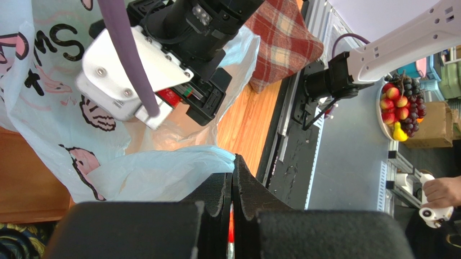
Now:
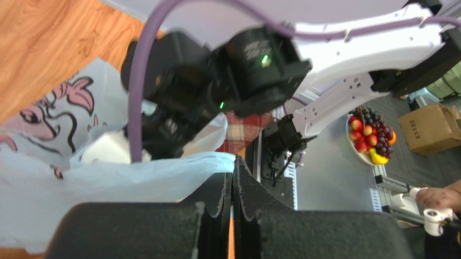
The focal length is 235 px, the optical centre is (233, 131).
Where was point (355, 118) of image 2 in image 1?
[392, 85]
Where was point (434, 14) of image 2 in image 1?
out of view
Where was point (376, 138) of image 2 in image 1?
[407, 112]
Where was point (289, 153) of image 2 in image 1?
[322, 100]
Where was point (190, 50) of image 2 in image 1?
moved
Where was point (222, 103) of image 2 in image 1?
moved
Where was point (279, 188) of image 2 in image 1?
[305, 134]
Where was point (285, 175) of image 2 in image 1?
[314, 123]
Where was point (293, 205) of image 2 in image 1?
[313, 156]
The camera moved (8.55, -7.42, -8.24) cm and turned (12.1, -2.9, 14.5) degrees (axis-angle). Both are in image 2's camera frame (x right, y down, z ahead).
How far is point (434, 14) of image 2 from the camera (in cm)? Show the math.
In image 1: out of view, so can't triangulate
Depth ≈ 28.2 cm
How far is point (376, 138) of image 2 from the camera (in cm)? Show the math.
In image 1: (407, 112)
Lens distortion: small
With the camera's turn undone = (407, 112) rotated by (-12.1, 2.9, -14.5) degrees = (419, 116)
Disparity in x = 419 - 376 = 43 px
Pixels from centre = 419 - 233 = 186 px
Depth = (focal length * move right - pixels from centre * move ahead) / disparity = (235 * 8.55 - 186 * (-8.24)) / 43 = (2009.25 - (-1532.64)) / 43 = 3541.89 / 43 = 82.4 cm
